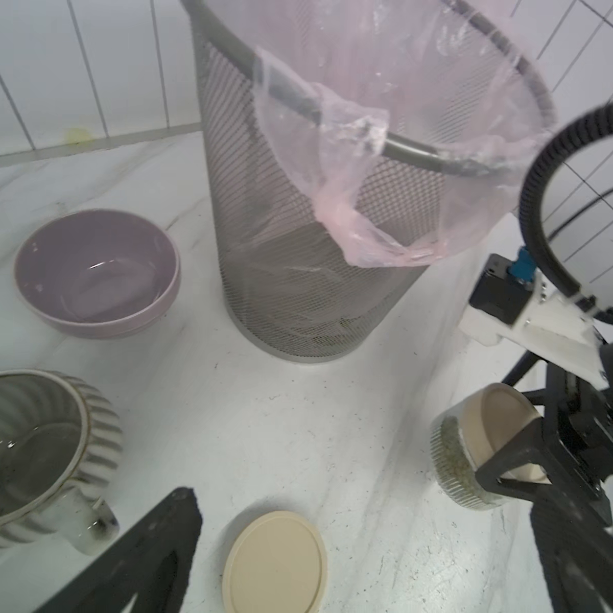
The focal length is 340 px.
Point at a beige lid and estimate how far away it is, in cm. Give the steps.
Pixel: (274, 580)
Endpoints: (226, 561), (326, 561)
Size in pixels = 326 - 226 = 100 px
Actual size ~ 7.6 cm
Distance from the camera = focal length * actual size / size in pixels = 340 * 7.6 / 100 = 25.8 cm
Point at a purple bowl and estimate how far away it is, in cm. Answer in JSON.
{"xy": [96, 266], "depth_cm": 32.6}
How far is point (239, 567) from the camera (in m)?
0.256
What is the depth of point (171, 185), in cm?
42.4
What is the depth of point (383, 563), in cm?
30.4
